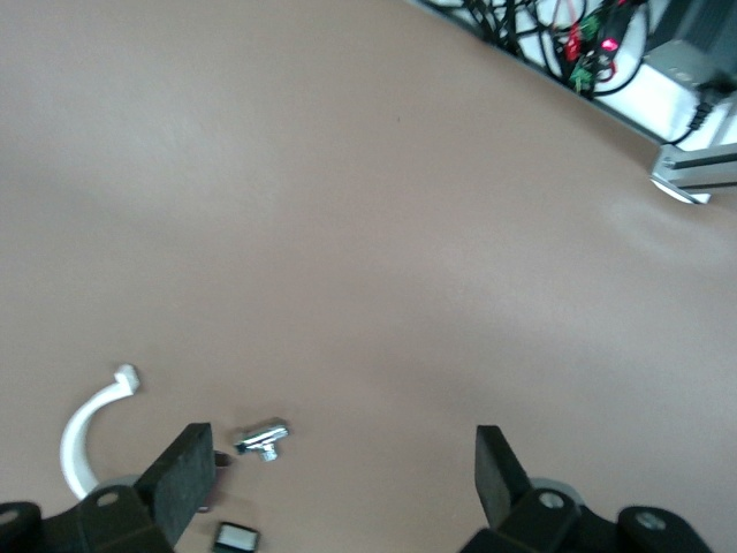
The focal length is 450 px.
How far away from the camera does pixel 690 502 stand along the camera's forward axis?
601 millimetres

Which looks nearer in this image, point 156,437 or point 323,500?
point 156,437

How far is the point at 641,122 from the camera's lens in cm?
52.4

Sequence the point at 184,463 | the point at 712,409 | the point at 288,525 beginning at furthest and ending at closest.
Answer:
the point at 712,409 → the point at 288,525 → the point at 184,463

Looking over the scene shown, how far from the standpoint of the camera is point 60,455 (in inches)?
19.48

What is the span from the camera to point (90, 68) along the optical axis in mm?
446

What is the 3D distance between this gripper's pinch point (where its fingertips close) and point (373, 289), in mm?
351

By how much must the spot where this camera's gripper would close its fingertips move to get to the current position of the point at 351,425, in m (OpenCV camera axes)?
(-0.014, 0.109, 0.365)

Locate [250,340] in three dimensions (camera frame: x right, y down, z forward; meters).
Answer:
(-0.137, 0.066, 0.502)

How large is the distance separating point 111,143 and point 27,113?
82 millimetres

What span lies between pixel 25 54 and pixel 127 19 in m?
0.104

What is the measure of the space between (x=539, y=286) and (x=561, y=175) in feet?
0.431

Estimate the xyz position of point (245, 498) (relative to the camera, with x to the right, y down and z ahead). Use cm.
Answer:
(-15.0, 25.8, 52.7)

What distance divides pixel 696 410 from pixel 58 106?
0.832 metres

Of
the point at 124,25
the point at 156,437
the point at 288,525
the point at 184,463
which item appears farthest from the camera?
the point at 288,525

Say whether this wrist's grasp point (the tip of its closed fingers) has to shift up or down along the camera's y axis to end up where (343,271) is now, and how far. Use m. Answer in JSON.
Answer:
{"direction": "up", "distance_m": 0.074}

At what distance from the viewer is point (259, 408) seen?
1.686 feet

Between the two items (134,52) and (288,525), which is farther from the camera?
(288,525)

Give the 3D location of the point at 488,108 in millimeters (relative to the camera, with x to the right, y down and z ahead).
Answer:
(130, -193, 498)

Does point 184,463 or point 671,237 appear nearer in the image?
point 184,463

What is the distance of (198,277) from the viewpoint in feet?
1.595

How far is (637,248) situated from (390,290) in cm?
30.8

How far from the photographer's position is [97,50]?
44.5cm

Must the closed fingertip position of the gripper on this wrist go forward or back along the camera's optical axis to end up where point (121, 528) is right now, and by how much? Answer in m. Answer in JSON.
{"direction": "back", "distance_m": 0.067}

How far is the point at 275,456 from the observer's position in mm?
512

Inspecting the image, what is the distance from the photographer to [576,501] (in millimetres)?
106

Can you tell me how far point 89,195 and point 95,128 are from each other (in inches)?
2.69
